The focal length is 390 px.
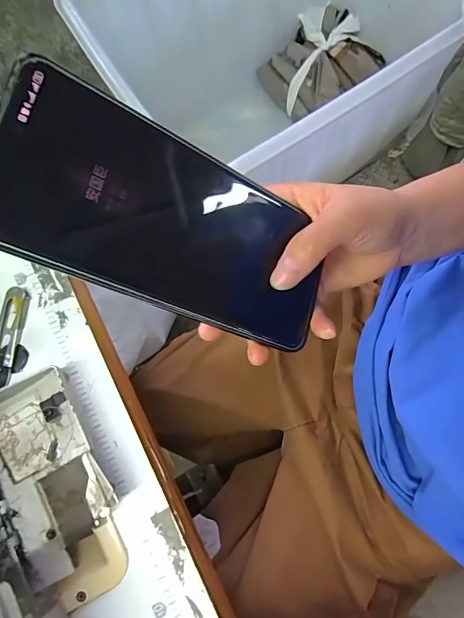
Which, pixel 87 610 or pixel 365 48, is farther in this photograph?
pixel 365 48

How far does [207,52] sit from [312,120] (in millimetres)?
623

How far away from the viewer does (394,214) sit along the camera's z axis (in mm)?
221

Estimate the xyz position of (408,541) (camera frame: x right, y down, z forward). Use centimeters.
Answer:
(19.3, 25.5, 38.2)

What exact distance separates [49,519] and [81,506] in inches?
1.57

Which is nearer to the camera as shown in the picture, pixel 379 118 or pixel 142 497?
pixel 142 497

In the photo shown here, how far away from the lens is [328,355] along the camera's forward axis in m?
0.471

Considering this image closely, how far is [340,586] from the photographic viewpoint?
40.4 centimetres

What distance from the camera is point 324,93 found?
1.113 m

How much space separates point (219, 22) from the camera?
1.125 m

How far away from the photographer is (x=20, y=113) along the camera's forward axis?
16.5cm

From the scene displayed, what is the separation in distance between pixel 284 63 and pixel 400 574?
1.294 m

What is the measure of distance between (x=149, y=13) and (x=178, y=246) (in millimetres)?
1063

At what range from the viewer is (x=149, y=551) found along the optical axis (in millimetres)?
291

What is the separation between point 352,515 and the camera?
403 mm

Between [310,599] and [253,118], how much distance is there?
1270 mm

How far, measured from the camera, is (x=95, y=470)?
27.5cm

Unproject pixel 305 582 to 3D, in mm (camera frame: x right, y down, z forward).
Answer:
(85, 317, 408)

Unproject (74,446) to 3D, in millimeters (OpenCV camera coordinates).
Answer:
(-118, 108, 293)

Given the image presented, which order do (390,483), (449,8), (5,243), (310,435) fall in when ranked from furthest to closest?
(449,8), (310,435), (390,483), (5,243)

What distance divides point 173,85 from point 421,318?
1115 millimetres

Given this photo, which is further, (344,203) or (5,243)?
(344,203)

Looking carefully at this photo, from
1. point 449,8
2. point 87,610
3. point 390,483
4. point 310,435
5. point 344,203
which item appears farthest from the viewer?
point 449,8
